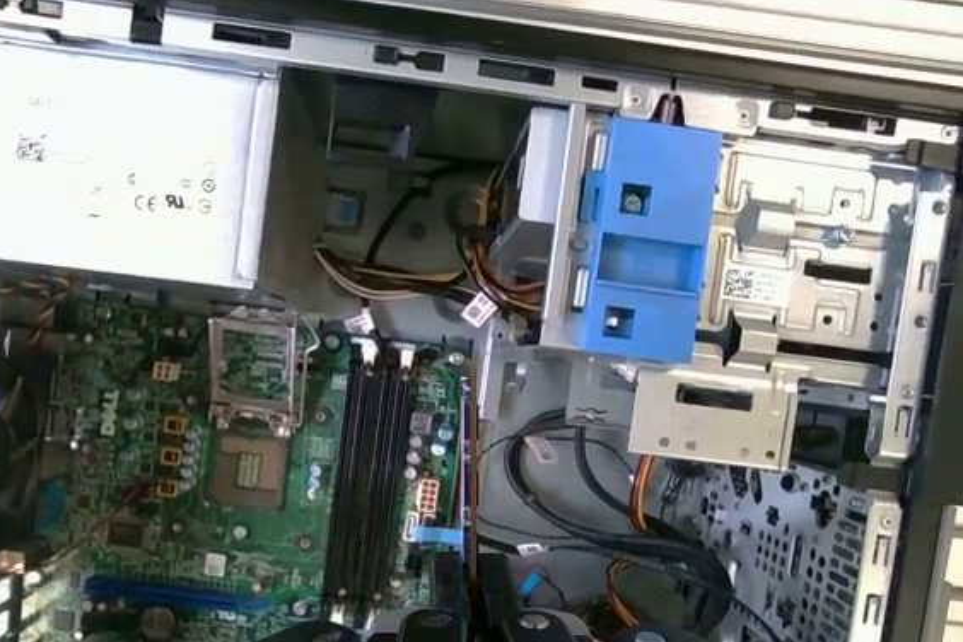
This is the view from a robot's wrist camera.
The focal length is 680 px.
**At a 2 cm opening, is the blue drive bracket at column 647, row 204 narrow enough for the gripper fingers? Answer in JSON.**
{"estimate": false}

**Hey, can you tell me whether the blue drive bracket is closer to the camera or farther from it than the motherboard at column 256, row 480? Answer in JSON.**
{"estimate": "closer"}

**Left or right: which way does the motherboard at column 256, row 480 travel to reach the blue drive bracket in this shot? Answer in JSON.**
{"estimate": "right"}

